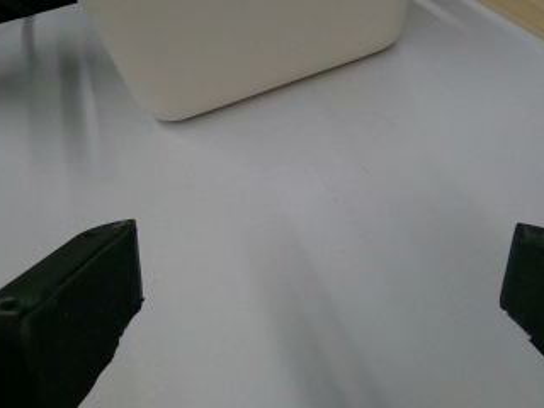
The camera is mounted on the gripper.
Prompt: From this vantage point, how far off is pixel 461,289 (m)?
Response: 0.199 meters

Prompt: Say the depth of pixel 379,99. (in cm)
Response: 29.7 centimeters

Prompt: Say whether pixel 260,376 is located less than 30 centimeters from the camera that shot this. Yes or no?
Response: Yes

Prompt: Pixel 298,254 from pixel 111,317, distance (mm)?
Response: 158 millimeters

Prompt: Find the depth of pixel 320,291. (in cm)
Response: 21.0 centimeters

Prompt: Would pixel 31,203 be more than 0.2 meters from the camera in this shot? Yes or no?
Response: Yes

